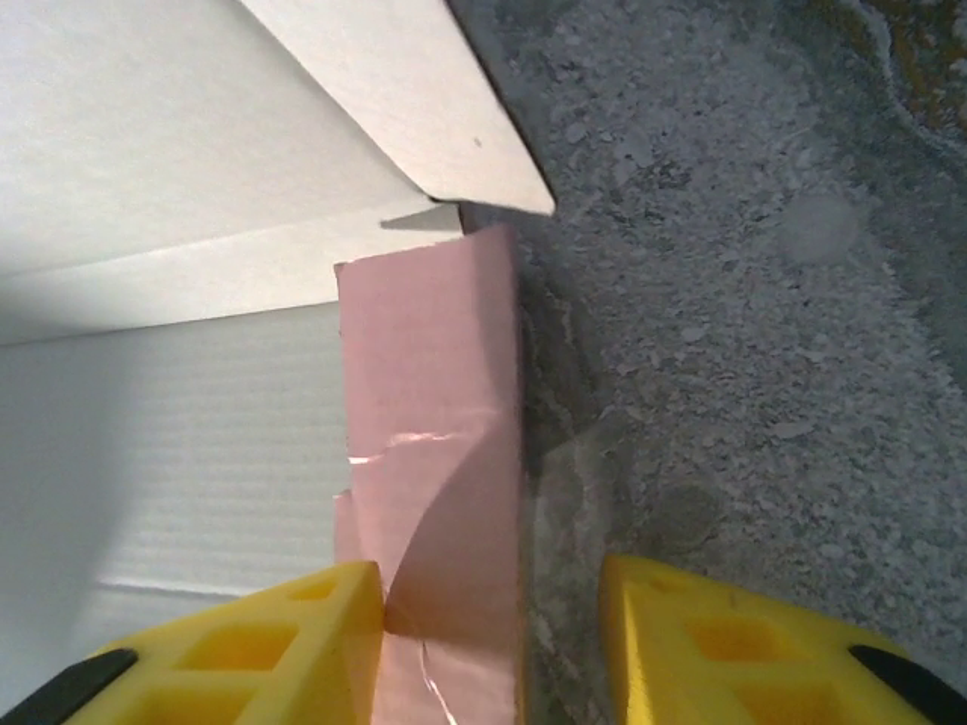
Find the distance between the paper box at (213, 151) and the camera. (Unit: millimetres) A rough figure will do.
78 millimeters.
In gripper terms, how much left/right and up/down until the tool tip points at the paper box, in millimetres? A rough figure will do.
Left: 37 millimeters and up: 64 millimeters.
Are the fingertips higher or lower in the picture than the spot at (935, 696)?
Higher.
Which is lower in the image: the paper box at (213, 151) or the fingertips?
The fingertips.
